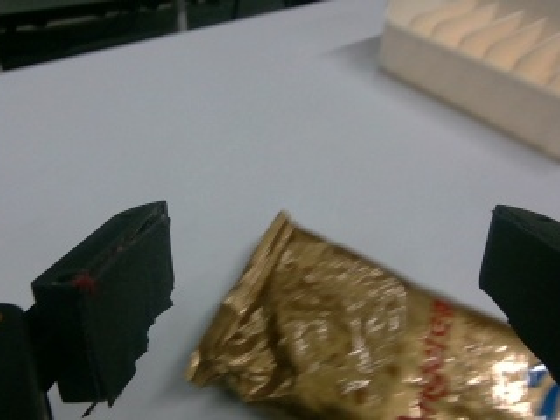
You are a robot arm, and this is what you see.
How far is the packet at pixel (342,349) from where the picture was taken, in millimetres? The camera sees the packet at pixel (342,349) at a depth of 152 mm.
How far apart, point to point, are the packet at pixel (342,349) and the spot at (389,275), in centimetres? In the real scene, the packet at pixel (342,349) and the spot at (389,275) are separated by 4.7 cm, point to point.
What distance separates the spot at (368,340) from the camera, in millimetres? The camera is separated from the spot at (368,340) by 155 mm.
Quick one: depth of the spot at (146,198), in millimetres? The z-distance from the camera to the spot at (146,198) is 234 mm.
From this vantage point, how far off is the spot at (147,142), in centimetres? From where the picture was taken, the spot at (147,142) is about 27.3 cm away.
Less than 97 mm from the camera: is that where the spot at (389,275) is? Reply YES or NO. NO
